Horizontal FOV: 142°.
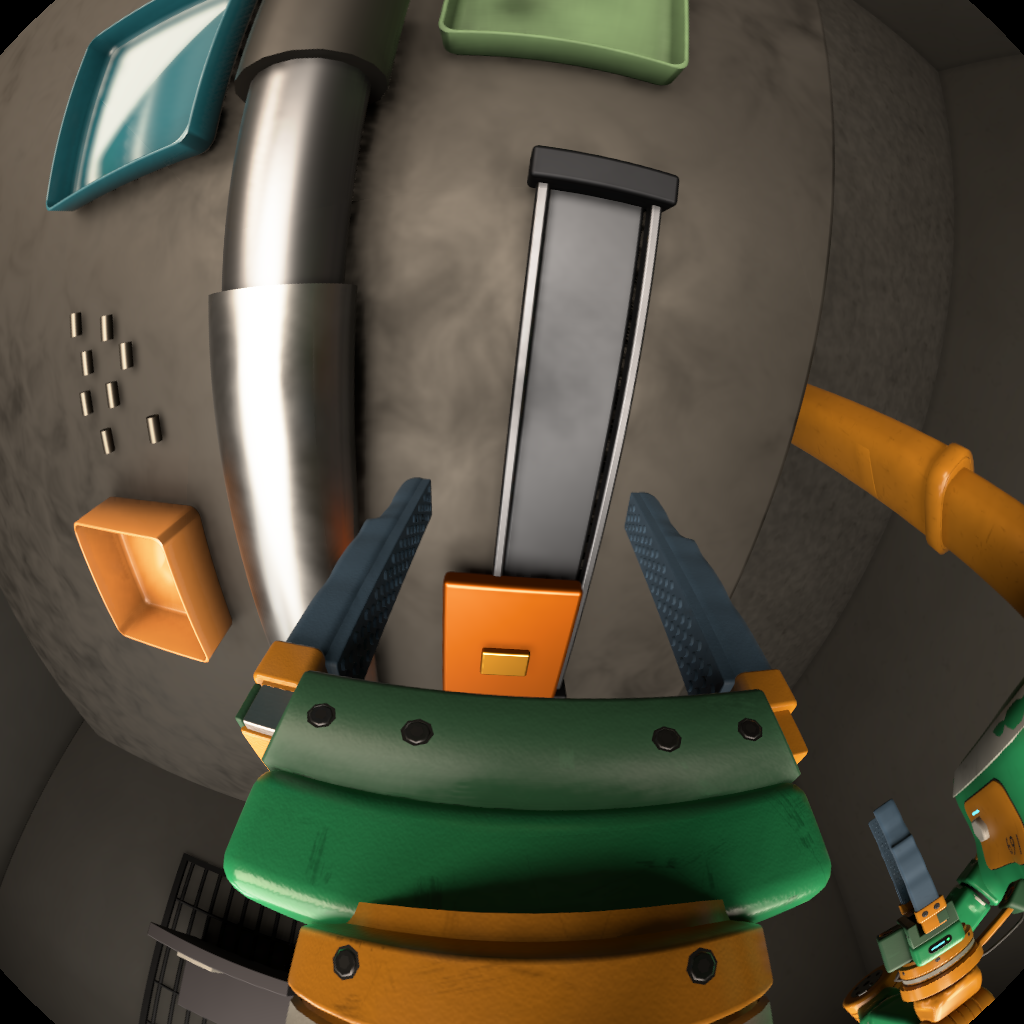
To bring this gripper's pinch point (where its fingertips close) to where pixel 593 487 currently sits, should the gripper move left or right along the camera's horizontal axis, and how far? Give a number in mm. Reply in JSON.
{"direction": "right", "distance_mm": 45}

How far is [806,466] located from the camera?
1185 millimetres

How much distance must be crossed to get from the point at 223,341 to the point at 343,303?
60 mm

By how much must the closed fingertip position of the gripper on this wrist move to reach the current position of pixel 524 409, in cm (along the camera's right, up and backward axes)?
(0.0, 5.7, -7.0)

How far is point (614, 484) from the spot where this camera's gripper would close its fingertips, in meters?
0.101

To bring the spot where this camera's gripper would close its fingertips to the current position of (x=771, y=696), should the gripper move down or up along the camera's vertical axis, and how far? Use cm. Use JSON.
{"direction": "down", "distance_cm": 4.2}

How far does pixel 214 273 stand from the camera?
19.0 cm

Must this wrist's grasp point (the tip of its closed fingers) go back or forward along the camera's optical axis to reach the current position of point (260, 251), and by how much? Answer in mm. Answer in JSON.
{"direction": "back", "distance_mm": 36}

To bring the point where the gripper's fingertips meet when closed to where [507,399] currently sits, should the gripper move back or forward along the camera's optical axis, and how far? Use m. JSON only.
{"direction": "forward", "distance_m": 0.074}

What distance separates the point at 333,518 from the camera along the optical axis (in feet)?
0.685

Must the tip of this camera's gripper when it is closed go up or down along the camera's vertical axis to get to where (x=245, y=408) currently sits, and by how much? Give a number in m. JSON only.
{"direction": "up", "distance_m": 0.044}

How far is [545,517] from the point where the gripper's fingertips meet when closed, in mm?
104

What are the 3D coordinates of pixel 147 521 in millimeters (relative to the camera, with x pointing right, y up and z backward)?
(-282, -7, -232)

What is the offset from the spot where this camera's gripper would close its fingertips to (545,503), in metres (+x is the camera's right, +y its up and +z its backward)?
(0.014, 0.002, -0.098)

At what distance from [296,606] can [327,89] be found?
0.273 meters

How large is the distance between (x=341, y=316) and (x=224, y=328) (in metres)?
0.057

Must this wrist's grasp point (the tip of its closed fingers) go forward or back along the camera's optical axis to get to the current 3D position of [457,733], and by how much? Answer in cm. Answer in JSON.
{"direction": "back", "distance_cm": 11.5}

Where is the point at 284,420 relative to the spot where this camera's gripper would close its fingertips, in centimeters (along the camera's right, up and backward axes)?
(-11.2, 3.8, 0.1)

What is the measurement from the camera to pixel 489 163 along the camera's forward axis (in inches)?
6.88

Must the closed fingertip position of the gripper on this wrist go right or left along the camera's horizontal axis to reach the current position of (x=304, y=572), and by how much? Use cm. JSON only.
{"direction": "left", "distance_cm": 12.2}
